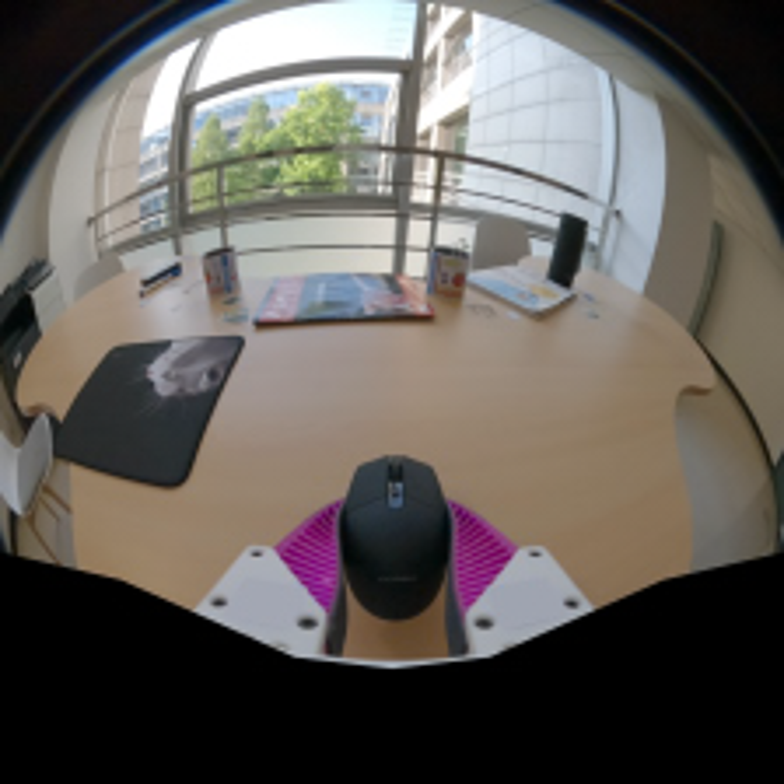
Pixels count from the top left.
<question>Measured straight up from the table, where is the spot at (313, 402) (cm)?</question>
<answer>Its height is 0.0 cm.</answer>
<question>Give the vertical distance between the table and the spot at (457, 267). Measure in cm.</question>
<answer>Its height is 6.3 cm.</answer>
